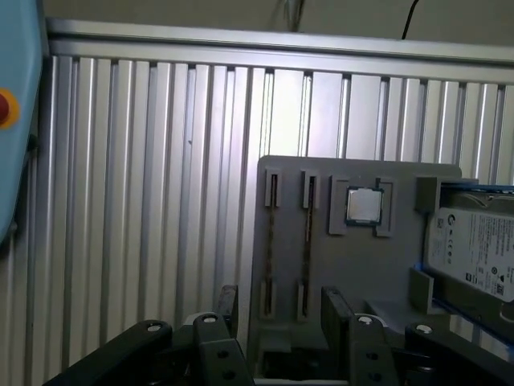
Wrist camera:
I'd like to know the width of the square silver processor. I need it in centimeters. 3.3 centimetres
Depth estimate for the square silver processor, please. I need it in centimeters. 30.7 centimetres
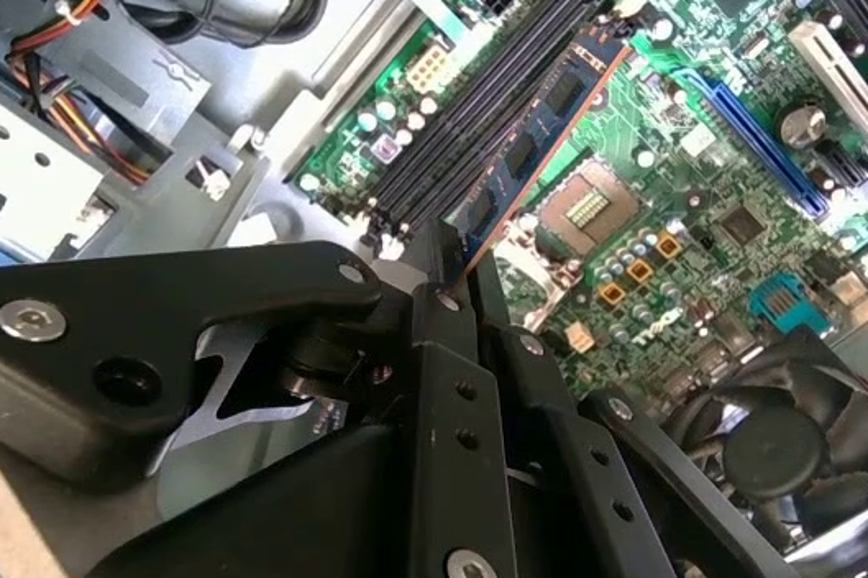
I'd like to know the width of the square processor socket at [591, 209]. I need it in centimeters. 3.9 centimetres
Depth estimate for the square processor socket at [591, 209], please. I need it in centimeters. 32.2 centimetres
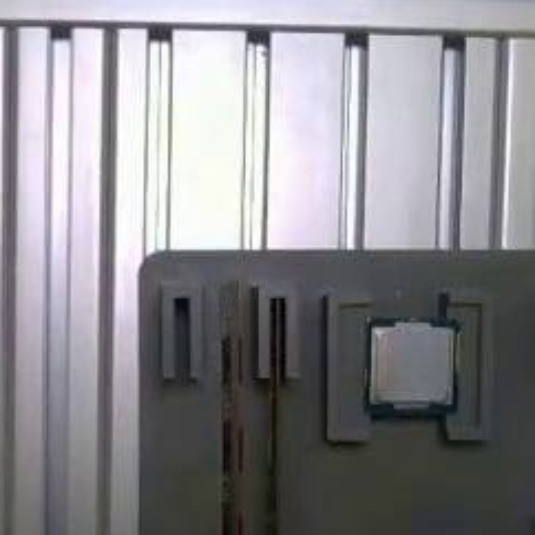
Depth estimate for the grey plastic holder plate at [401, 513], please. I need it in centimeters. 35.1 centimetres
